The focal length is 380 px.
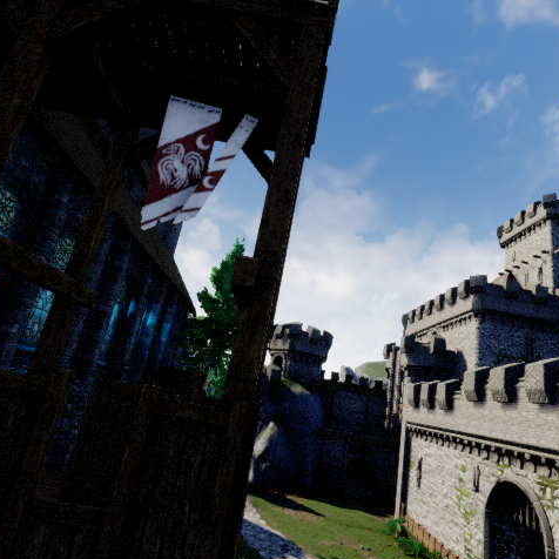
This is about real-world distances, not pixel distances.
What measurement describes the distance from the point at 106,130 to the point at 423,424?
98.7 ft

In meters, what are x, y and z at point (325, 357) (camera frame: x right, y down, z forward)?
(6.07, 10.12, 48.53)

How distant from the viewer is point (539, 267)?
4730 centimetres

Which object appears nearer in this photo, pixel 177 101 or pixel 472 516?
pixel 177 101

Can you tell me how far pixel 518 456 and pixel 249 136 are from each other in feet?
67.7

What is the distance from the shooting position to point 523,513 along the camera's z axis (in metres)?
19.1

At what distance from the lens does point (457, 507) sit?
78.9 feet

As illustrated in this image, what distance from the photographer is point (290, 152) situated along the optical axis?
16.3 feet

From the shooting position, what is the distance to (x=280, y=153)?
4.95 metres

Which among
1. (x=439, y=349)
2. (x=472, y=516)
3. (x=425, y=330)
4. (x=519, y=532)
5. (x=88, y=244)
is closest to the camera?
(x=88, y=244)

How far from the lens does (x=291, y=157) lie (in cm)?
494

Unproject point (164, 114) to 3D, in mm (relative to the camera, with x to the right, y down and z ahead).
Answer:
(-2560, -3706, 8538)

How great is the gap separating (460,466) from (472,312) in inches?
706

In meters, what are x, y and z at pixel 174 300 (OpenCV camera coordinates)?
(-6.80, 1.33, 24.62)

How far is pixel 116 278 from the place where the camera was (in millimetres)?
15623

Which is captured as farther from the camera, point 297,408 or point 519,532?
point 297,408

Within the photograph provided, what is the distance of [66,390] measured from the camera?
4.03 m

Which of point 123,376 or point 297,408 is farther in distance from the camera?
point 297,408

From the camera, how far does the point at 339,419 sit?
48.0 metres

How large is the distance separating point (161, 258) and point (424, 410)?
2383 cm

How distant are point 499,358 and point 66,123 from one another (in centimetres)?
3918

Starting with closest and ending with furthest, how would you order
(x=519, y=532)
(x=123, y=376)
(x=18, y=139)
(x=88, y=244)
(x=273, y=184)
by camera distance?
(x=273, y=184), (x=88, y=244), (x=18, y=139), (x=123, y=376), (x=519, y=532)

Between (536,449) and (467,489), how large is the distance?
7635 millimetres
